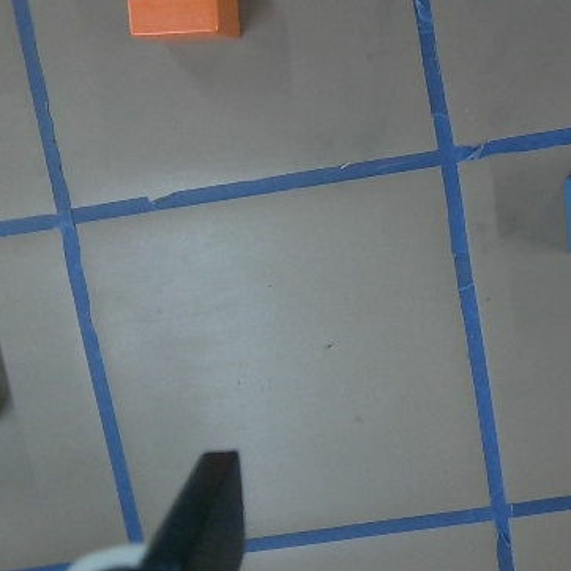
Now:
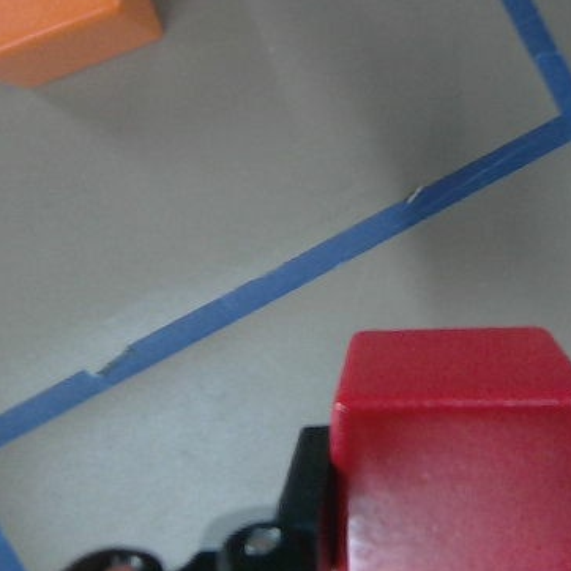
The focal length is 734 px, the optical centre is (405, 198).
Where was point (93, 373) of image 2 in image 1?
[151, 200]
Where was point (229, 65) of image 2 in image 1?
[269, 65]
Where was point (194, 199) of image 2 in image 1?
[229, 129]
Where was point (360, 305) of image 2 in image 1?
[297, 213]
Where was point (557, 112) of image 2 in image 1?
[436, 148]
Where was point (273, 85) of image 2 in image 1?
[289, 83]
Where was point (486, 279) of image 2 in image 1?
[368, 224]
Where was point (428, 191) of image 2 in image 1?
[352, 166]
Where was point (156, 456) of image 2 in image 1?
[169, 254]
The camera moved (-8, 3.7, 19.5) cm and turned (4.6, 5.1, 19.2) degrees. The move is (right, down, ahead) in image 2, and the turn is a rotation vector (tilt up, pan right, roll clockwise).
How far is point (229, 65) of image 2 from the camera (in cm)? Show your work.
In image 1: (269, 65)
Lens distortion: small
Corrected for the turn = (269, 65) rotated by (-4.6, -5.1, -19.2) degrees = (176, 185)
Shift in y = 185 − 65 = 120 px
Pixels from centre = 185 − 198 = -13 px
Depth = (focal length × move down − pixels from centre × move ahead) ÷ shift = (734 × 3.7 − (-13) × 19.5) ÷ 120 = (2715.8 − (-253.5)) ÷ 120 = 2969.3 ÷ 120 = 24.7 cm
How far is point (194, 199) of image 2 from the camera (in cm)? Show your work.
In image 1: (229, 129)
Lens distortion: small
Corrected for the turn = (229, 129) rotated by (-4.6, -5.1, -19.2) degrees = (156, 260)
Shift in y = 260 − 199 = 61 px
Pixels from centre = 260 − 198 = 62 px
Depth = (focal length × move down − pixels from centre × move ahead) ÷ shift = (734 × 3.7 − 62 × 19.5) ÷ 61 = (2715.8 − 1209) ÷ 61 = 1506.8 ÷ 61 = 24.7 cm
